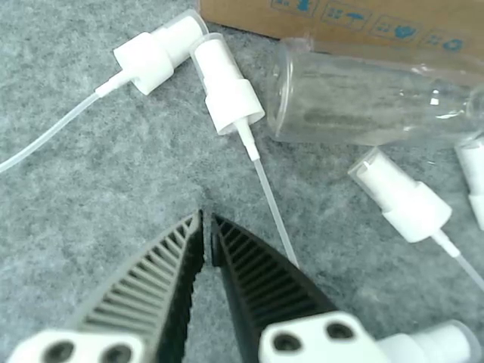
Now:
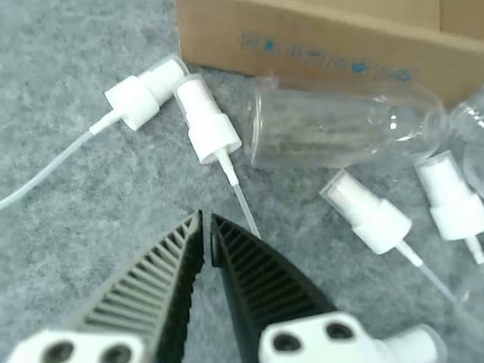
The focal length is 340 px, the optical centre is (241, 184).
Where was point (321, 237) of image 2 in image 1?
[346, 221]
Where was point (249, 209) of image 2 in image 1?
[269, 187]
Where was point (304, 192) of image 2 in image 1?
[331, 171]
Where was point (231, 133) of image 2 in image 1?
[253, 102]
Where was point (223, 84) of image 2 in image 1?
[246, 47]
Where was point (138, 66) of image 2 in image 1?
[152, 23]
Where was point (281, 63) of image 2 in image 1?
[314, 24]
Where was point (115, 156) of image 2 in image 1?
[123, 123]
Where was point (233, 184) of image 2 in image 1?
[253, 158]
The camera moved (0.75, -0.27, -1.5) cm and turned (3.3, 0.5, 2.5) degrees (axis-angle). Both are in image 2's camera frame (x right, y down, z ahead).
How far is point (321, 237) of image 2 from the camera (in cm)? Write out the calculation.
Match in image 1: (346, 221)
Lens distortion: small
Without the rotation = (346, 221) rotated by (-3.3, -0.5, -2.5) degrees = (345, 236)
Disparity in x = 345 − 321 = 24 px
Pixels from centre = 345 − 241 = 104 px
Depth = (focal length × move right − pixels from centre × move ahead) ÷ disparity = (340 × 0.75 − 104 × (-1.5)) ÷ 24 = (255 − (-156)) ÷ 24 = 411 ÷ 24 = 17.1 cm
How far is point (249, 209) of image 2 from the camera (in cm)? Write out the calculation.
Match in image 1: (269, 187)
Lens distortion: small
Without the rotation = (269, 187) rotated by (-3.3, -0.5, -2.5) degrees = (267, 205)
Disparity in x = 267 − 249 = 18 px
Pixels from centre = 267 − 241 = 26 px
Depth = (focal length × move right − pixels from centre × move ahead) ÷ disparity = (340 × 0.75 − 26 × (-1.5)) ÷ 18 = (255 − (-39)) ÷ 18 = 294 ÷ 18 = 16.3 cm
